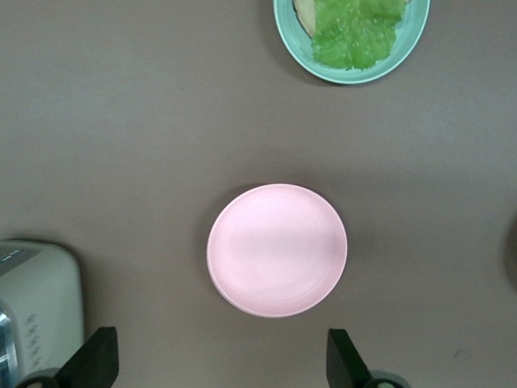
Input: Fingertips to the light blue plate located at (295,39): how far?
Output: 41.7 cm.
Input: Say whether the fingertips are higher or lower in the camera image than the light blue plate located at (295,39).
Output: The fingertips are lower in the camera image.
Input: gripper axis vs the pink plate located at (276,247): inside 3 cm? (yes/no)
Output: No.
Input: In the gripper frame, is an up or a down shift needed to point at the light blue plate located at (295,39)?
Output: You'd move up.
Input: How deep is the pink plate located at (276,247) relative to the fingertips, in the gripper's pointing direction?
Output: 35.8 cm along the approach axis.
